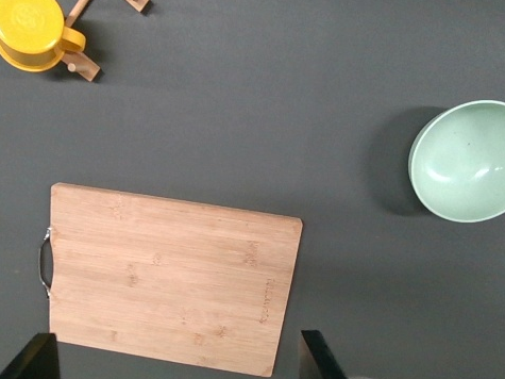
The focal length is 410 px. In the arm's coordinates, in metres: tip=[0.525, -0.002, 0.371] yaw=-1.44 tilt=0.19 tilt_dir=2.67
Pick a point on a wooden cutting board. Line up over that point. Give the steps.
Wooden cutting board: at (171, 278)
Where the gripper would land: (229, 179)
Offset right in the image ~ -0.079 m
Offset up in the image ~ -0.135 m
Image right, in the arm's axes = (cos(yaw), sin(yaw)) = (cos(-1.44), sin(-1.44)) = (0.130, -0.991)
Image up, in the arm's axes = (-sin(yaw), cos(yaw)) = (0.991, 0.130)
Move = offset right * image right + offset up * image up = -0.079 * (0.130, -0.991) + (-0.135) * (0.991, 0.130) = (-0.144, 0.061) m
Goal = tip + move = (0.525, -0.002) + (-0.144, 0.061) = (0.381, 0.059) m
Length of the move = sqrt((-0.144)**2 + 0.061**2) = 0.156 m
Already lined up (within 0.02 m)? 0.156 >= 0.02, so no
